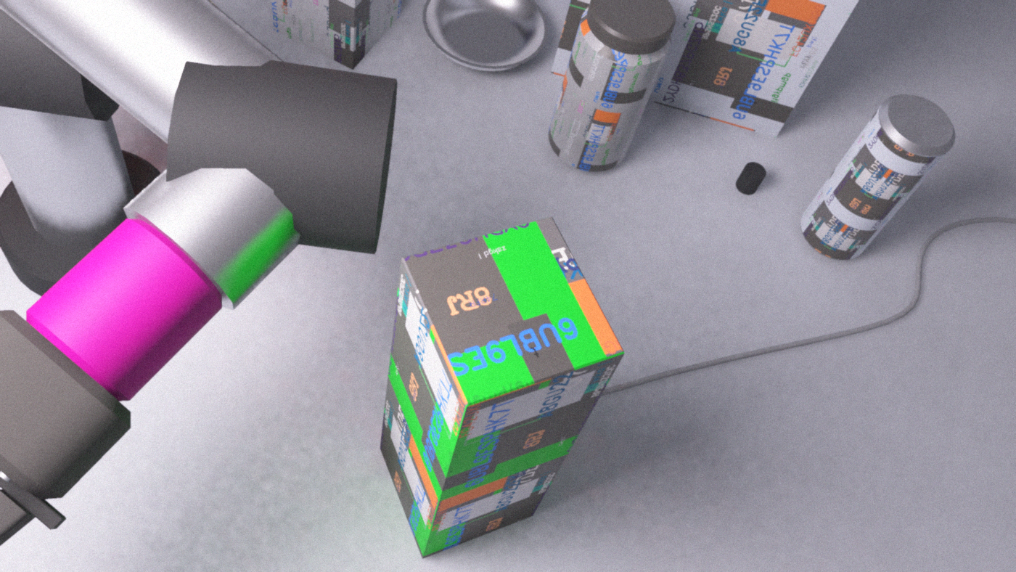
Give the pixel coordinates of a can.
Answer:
(877, 176)

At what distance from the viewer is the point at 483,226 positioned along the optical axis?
2.280 ft

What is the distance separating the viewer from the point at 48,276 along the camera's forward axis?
584 millimetres

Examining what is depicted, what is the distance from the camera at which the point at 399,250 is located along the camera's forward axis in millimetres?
673

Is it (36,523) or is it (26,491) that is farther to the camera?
(36,523)

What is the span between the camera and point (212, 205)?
396mm

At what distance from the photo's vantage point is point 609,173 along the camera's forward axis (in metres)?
0.74

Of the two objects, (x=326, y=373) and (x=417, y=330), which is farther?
(x=326, y=373)

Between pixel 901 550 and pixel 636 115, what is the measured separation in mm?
342

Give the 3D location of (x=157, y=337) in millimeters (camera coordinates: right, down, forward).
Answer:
(-144, 21, 392)

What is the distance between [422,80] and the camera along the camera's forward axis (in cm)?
75.9

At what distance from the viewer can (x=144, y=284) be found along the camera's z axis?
386 mm

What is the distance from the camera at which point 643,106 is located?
0.69 m

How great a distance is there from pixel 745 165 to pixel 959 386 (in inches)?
8.82

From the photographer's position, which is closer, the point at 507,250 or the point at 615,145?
the point at 507,250

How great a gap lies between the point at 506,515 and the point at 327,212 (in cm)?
23.1

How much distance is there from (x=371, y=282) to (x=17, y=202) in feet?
0.75

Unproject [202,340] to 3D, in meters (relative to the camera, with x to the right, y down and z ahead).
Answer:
(-0.196, 0.035, 0.614)

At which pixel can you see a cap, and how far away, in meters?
[750, 178], 0.734 meters
